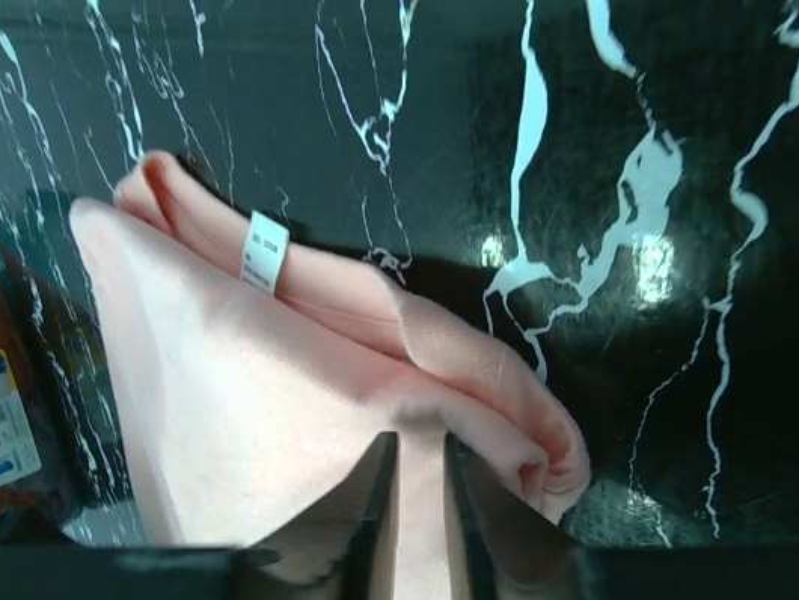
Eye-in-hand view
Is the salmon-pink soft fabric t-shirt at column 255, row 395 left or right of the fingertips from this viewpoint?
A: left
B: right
A
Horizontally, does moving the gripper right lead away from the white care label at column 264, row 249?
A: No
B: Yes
B
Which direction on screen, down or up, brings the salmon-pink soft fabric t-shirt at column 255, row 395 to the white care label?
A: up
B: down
A
